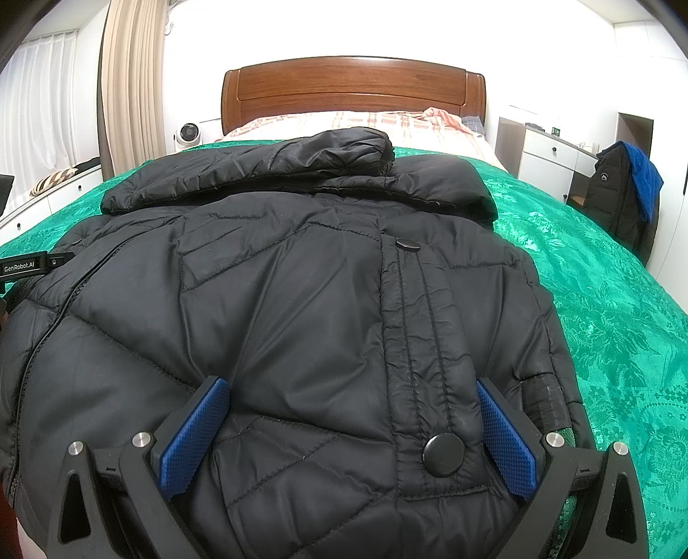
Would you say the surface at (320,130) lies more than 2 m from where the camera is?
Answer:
No
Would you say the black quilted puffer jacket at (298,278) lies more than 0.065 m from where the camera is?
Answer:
Yes
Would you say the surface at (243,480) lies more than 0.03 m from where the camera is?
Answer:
Yes
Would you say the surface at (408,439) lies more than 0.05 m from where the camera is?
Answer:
Yes
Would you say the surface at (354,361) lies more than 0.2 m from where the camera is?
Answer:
No
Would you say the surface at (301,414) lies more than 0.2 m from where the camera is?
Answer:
No
